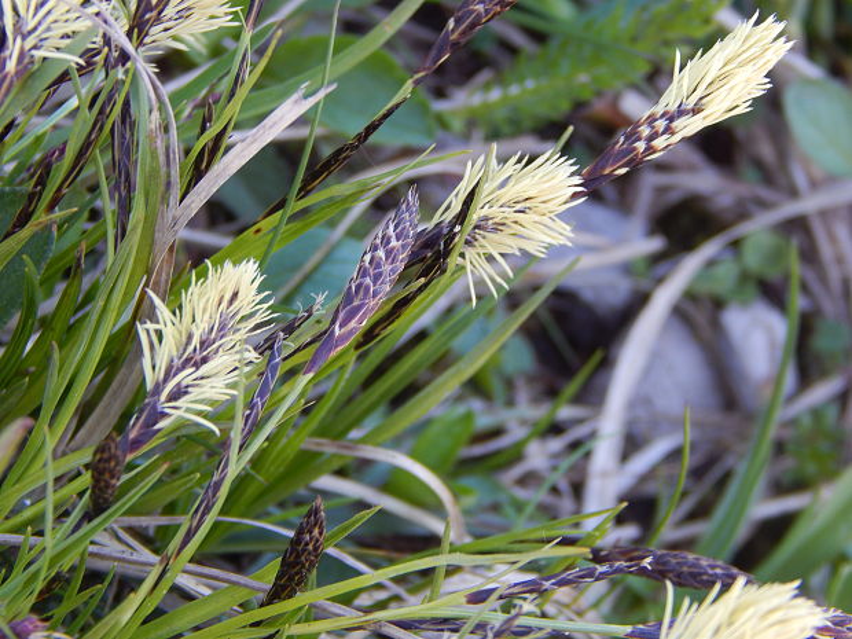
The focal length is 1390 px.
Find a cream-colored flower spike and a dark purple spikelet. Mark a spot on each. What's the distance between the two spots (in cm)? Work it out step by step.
Cream-colored flower spike: pixel (698, 96), depth ≈ 12.2 cm
Dark purple spikelet: pixel (370, 279), depth ≈ 11.8 cm
Offset across the image ≈ 3.3 cm
Depth offset = 12.2 - 11.8 = 0.4 cm
Distance = sqrt(offset across the image^2 + depth offset^2) = sqrt(3.3^2 + 0.4^2) = 3.3 cm
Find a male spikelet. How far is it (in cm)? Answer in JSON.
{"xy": [243, 440], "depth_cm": 12.2}
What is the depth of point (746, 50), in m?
0.122
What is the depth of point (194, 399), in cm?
11.4
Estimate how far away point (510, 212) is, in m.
0.125
